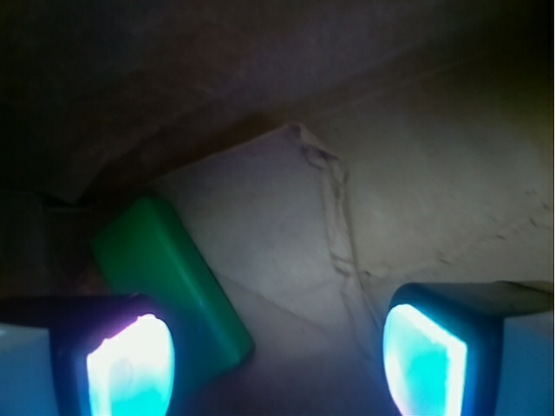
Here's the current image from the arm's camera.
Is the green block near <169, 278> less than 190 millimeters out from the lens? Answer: yes
